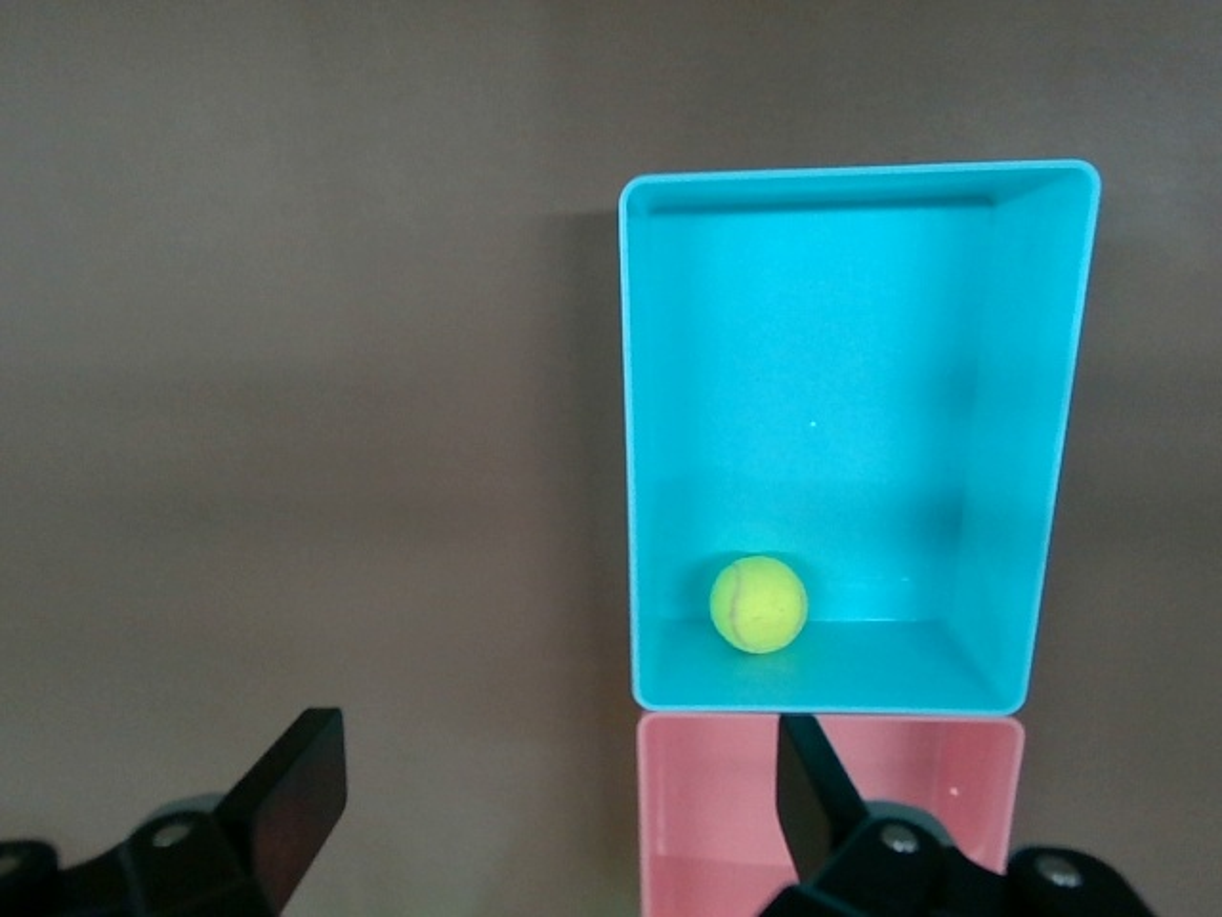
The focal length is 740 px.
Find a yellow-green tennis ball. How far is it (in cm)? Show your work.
Pixel: (757, 600)
Edge pixels: (758, 556), (758, 652)
Span in pixels = 652 − 556 = 96 px
Real span ≈ 6.4 cm
Depth = focal length × real span / span in pixels = 740 × 6.4 / 96 = 49.3 cm
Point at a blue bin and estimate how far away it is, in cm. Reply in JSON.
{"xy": [850, 339], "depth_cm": 48.6}
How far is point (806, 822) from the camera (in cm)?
12.4
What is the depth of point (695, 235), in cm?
47.5
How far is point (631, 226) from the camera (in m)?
0.392
